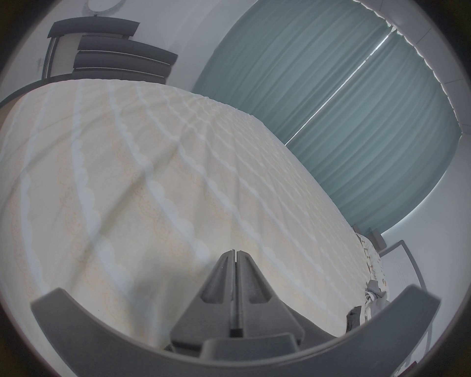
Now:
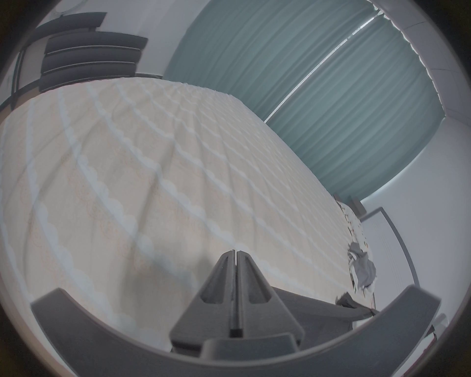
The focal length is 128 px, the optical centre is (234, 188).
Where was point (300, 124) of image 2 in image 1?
[321, 148]
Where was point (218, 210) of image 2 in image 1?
[213, 229]
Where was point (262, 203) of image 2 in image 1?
[273, 228]
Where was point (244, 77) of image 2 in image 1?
[267, 100]
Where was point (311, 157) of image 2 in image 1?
[331, 184]
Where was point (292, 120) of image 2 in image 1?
[313, 144]
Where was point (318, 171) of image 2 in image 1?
[338, 199]
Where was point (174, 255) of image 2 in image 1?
[136, 276]
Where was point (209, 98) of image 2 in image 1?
[229, 113]
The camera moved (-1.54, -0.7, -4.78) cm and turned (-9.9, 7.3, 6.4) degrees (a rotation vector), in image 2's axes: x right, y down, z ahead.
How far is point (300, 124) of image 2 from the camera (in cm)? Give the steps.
Same point in image 1: (321, 148)
Lens distortion: too large to triangulate
Depth ≈ 120.6 cm
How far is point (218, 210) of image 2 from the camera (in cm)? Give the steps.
Same point in image 1: (213, 229)
Lens distortion: small
Without the rotation = (213, 229) rotated by (9.9, -7.3, -6.4) degrees = (201, 209)
Shift in x = 201 - 218 = -17 px
Pixels from centre = 201 - 234 = -33 px
Depth = (focal length × move right - pixels from centre × move ahead) / shift = (128 × (-1.54) - (-33) × (-4.78)) / (-17) = (-197.12 - 157.74) / (-17) = -354.86 / (-17) = 20.9 cm
